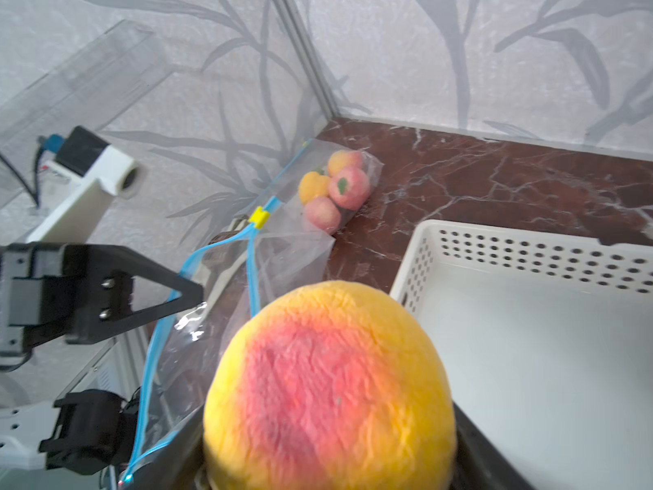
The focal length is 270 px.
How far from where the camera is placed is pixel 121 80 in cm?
51.8

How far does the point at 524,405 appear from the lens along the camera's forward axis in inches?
11.25

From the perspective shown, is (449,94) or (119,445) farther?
(449,94)

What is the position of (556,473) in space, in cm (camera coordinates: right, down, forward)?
(21.3, 19.7, 25.2)

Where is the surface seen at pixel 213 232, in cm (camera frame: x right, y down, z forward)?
(-30.4, -3.2, 74.1)

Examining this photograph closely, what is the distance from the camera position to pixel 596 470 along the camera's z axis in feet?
0.797

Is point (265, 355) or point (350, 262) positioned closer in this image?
point (265, 355)

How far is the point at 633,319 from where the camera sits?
28.3 cm

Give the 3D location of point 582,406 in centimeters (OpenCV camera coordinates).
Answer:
(25.0, 14.8, 26.7)

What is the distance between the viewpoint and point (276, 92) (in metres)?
0.710

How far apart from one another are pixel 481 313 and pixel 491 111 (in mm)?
360

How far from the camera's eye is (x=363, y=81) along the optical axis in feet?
2.184

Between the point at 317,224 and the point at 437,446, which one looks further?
the point at 317,224

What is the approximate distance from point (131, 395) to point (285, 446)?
0.654 m

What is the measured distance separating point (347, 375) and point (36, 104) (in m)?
0.679

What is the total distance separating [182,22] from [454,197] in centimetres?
60.9

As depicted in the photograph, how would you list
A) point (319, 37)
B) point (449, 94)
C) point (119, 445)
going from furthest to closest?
point (319, 37) → point (449, 94) → point (119, 445)

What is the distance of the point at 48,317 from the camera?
17.5cm

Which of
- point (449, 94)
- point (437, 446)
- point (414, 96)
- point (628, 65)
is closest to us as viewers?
point (437, 446)

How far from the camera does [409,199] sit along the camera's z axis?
50.6cm

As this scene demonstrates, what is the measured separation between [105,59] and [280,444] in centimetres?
67.9

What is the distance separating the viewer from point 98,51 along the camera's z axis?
487mm

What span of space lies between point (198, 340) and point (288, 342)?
0.551 metres
